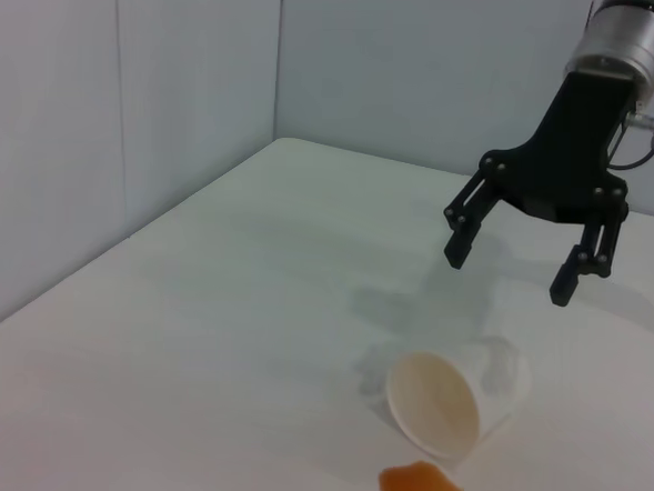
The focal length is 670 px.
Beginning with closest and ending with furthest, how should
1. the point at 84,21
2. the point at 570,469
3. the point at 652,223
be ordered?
the point at 570,469 < the point at 84,21 < the point at 652,223

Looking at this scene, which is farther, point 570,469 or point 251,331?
point 251,331

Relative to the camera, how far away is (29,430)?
1.377ft

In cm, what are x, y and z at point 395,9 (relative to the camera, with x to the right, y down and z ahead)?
(8.5, -29.4, 84.7)

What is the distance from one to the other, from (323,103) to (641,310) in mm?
482

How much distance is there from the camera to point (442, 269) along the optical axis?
681 mm

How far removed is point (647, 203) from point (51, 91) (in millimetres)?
717

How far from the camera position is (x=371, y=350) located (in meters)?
0.542

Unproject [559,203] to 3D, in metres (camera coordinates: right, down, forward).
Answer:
(0.148, -0.027, 0.437)

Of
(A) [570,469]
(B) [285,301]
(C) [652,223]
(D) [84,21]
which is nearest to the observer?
(A) [570,469]

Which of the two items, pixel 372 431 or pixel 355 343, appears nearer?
pixel 372 431

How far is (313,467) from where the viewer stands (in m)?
0.425

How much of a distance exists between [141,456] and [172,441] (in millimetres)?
21

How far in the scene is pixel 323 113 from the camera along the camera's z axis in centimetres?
93.7

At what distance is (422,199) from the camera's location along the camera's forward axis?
2.732 ft

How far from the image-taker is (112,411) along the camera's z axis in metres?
0.443

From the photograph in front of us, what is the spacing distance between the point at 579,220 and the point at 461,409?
0.146 metres

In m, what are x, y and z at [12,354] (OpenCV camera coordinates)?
(-0.222, 0.077, 0.479)

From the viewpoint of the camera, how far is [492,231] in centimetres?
77.6

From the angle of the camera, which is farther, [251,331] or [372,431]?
[251,331]

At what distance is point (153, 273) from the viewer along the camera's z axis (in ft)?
1.967

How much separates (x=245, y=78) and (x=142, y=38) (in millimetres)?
243

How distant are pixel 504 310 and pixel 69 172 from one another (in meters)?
0.397
